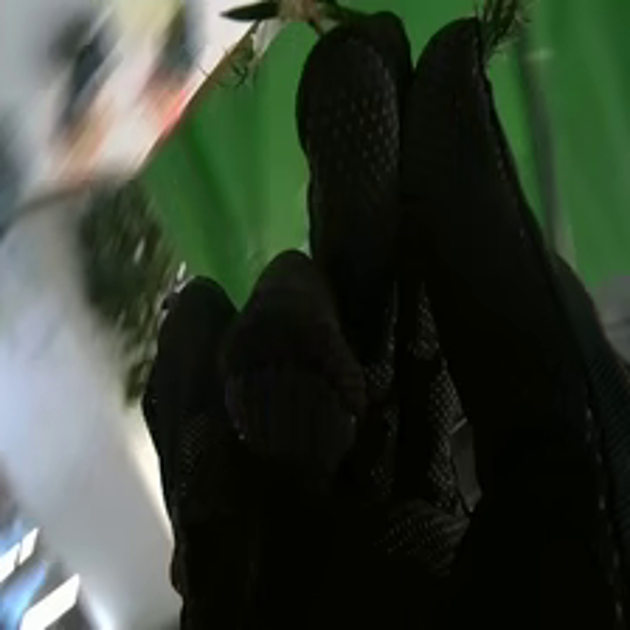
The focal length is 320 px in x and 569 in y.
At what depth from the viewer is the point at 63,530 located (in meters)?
2.788

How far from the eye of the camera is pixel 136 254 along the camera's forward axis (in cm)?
260.6

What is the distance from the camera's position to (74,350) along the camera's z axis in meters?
2.521

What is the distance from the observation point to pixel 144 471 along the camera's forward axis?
8.995 ft

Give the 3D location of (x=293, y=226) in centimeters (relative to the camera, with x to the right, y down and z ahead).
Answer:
(-11.3, -22.7, 148.6)

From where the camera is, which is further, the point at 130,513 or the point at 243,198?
the point at 130,513

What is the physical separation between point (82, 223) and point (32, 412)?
0.978 m

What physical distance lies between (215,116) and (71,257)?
1873 millimetres

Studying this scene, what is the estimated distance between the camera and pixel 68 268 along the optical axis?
2491 mm

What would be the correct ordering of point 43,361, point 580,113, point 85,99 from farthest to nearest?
point 43,361
point 580,113
point 85,99

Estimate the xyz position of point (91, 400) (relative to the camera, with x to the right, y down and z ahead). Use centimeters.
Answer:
(-186.9, 40.8, 259.7)

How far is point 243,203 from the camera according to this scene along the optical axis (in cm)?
147.2

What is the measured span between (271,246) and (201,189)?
13.70 inches

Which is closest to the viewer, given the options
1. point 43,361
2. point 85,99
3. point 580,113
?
point 85,99

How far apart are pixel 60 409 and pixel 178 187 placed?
2025 mm

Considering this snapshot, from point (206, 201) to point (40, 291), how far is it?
1.891 m

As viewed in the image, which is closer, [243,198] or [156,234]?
[243,198]

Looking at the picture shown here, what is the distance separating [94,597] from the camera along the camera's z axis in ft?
9.668

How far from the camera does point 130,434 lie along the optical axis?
271.9cm

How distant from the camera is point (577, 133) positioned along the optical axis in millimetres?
1212

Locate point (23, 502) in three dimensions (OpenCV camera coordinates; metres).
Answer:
(-2.526, 0.915, 2.710)

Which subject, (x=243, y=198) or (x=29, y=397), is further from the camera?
(x=29, y=397)

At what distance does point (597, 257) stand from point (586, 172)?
22.3 centimetres
